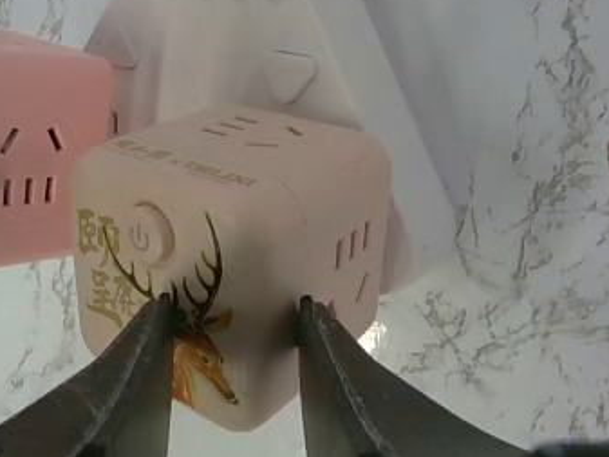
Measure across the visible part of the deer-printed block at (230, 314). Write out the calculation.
Real size: about 7.9 cm
Edge pixels: (230, 107), (230, 429)
Size in pixels = 429 - 107 = 322 px
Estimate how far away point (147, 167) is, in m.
0.15
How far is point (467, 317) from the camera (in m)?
0.21
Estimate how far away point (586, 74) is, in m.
0.19
